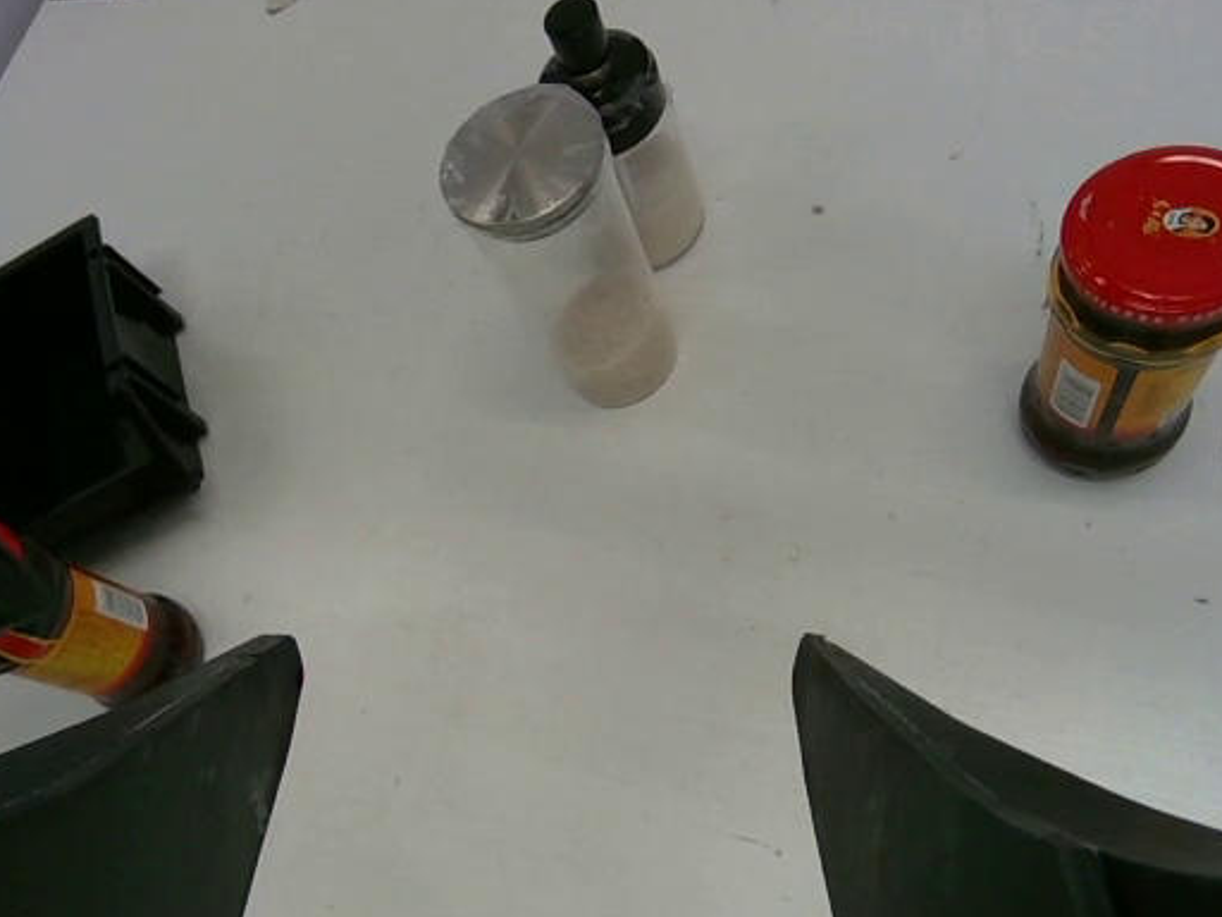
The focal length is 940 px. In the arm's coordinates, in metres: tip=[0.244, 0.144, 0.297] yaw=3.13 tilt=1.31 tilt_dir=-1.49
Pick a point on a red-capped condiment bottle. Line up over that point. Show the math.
Red-capped condiment bottle: at (1180, 232)
Spot straight below the gripper: (772, 849)
Gap right in the picture ≈ 0.159 m
Gap up in the picture ≈ 0.171 m
Picture right, in the arm's axes = (cos(yaw), sin(yaw)) = (cos(3.13), sin(3.13)) = (-1.000, 0.012)
Picture up, in the arm's axes = (-sin(yaw), cos(yaw)) = (-0.012, -1.000)
Move = gap right · picture right + gap up · picture up = 0.159 · (-1.000, 0.012) + 0.171 · (-0.012, -1.000) = (-0.161, -0.169) m
New position = tip + move = (0.244, 0.144) + (-0.161, -0.169) = (0.083, -0.025) m
Length of the move = √((-0.161)² + (-0.169)²) = 0.233 m
Lined up before moving (within 0.02 m)? 0.233 ≥ 0.02, so no
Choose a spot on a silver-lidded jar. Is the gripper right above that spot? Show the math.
Silver-lidded jar: at (526, 173)
Spot straight below the gripper: (772, 849)
Gap right in the picture ≈ -0.058 m
Gap up in the picture ≈ 0.236 m
Picture right, in the arm's axes = (cos(yaw), sin(yaw)) = (cos(3.13), sin(3.13)) = (-1.000, 0.012)
Picture up, in the arm's axes = (-sin(yaw), cos(yaw)) = (-0.012, -1.000)
Move = gap right · picture right + gap up · picture up = -0.058 · (-1.000, 0.012) + 0.236 · (-0.012, -1.000) = (0.055, -0.237) m
New position = tip + move = (0.244, 0.144) + (0.055, -0.237) = (0.299, -0.093) m
Length of the move = √(0.055² + (-0.237)²) = 0.243 m
Lined up (within 0.02 m)? 0.243 ≥ 0.02, so no
